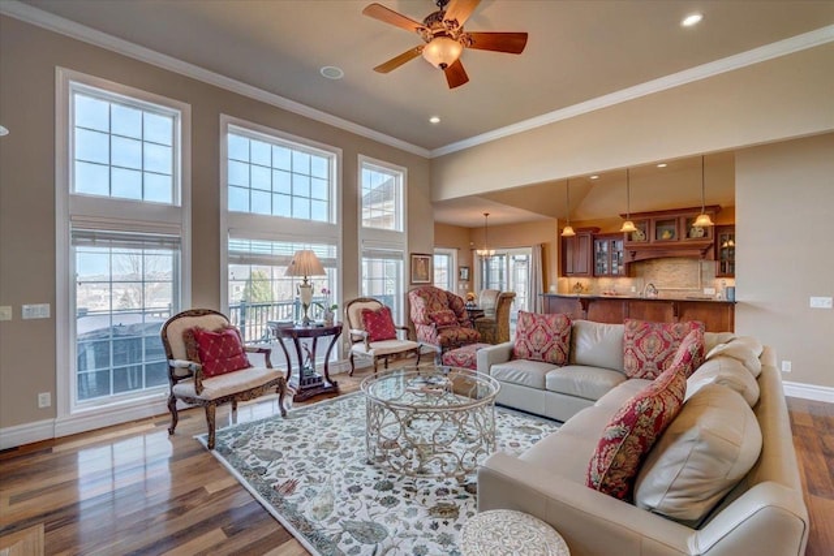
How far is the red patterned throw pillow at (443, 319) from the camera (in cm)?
560.4
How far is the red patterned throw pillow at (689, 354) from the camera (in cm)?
245.7
